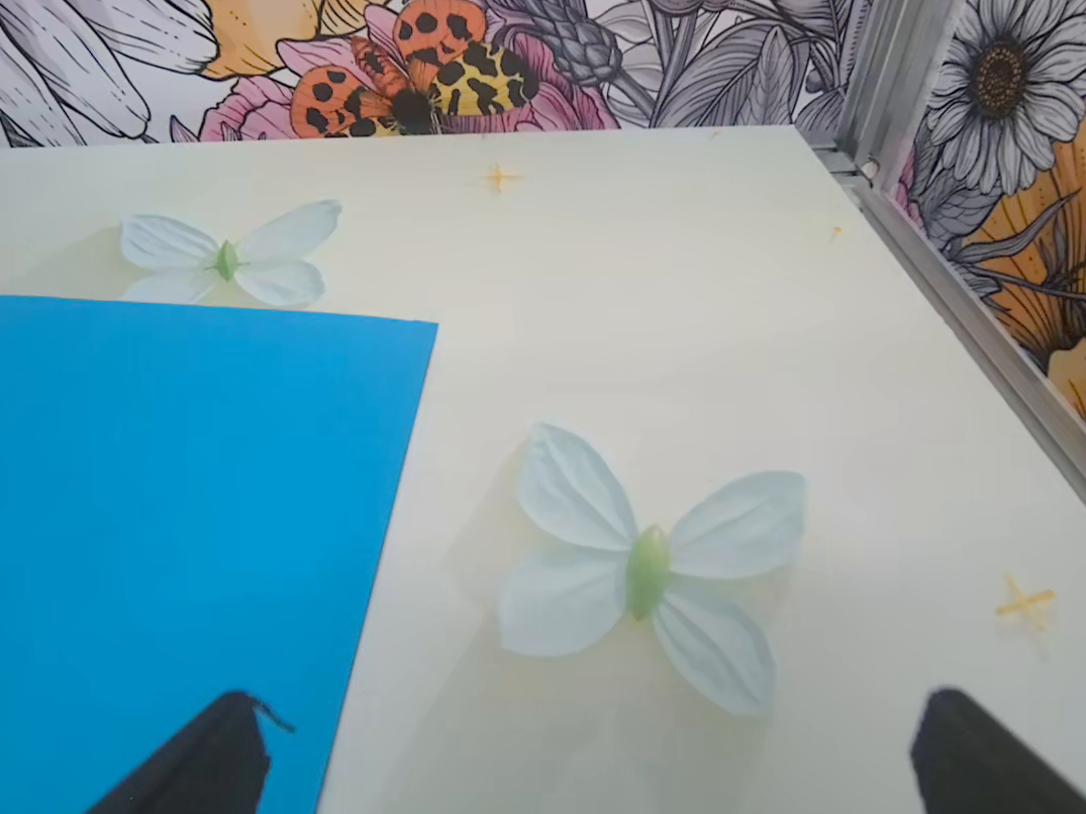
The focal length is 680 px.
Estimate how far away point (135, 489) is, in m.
0.244
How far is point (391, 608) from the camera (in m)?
0.222
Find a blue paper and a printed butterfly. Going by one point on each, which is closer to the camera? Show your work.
Blue paper: pixel (92, 541), depth ~ 22.9 cm
Printed butterfly: pixel (449, 75), depth ~ 44.0 cm
Depths: 22.9 < 44.0
Closer: blue paper
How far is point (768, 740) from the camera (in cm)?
19.9
